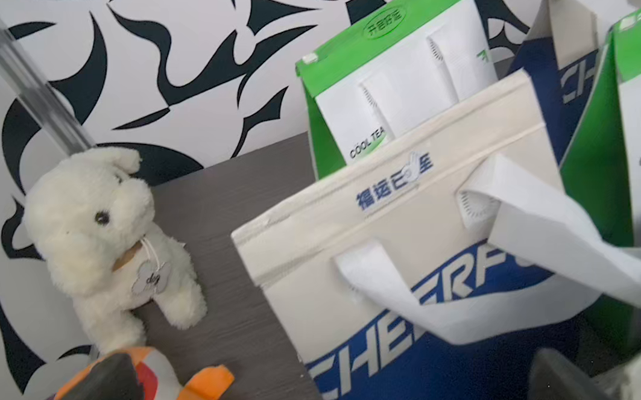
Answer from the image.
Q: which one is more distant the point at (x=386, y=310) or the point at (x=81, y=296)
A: The point at (x=81, y=296) is more distant.
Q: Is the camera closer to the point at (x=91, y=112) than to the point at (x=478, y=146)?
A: nope
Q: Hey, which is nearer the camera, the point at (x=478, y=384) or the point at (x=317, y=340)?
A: The point at (x=317, y=340) is in front.
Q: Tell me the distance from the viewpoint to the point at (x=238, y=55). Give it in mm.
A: About 621 millimeters from the camera.
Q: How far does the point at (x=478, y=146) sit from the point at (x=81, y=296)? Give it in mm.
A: Roughly 389 millimeters in a straight line.
